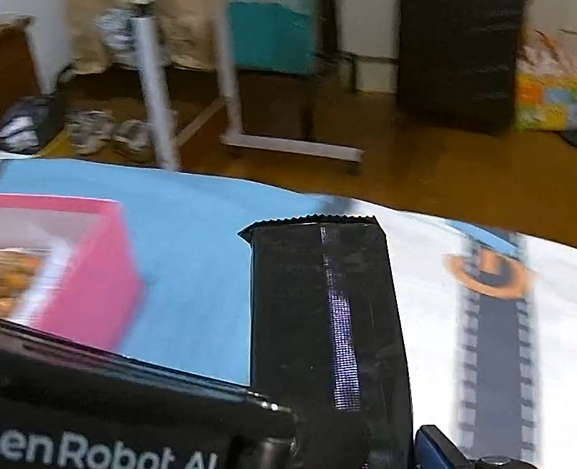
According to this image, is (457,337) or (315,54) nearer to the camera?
(457,337)

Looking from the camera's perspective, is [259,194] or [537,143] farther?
[537,143]

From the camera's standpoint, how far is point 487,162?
1.438m

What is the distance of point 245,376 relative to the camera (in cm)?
40.3

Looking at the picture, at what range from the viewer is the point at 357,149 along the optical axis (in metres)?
1.397

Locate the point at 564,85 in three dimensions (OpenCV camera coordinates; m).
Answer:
(0.845, -0.499, 1.474)

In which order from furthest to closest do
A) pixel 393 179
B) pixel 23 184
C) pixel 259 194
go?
pixel 393 179 → pixel 23 184 → pixel 259 194

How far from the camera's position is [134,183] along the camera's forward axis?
2.088ft

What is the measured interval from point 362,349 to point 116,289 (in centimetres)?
32.5

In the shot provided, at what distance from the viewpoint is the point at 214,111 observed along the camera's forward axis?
135.3 cm

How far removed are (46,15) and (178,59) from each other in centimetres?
58.3

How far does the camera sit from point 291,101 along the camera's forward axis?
1689mm

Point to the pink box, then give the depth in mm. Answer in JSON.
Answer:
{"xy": [53, 266], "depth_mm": 379}

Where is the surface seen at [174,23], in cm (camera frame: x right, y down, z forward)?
(-35.9, -66.2, 154.9)

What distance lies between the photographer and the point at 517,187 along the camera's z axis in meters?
1.339

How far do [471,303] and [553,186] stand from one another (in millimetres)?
1076

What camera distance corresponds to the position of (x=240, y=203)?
0.585m

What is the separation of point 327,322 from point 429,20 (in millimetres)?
1419
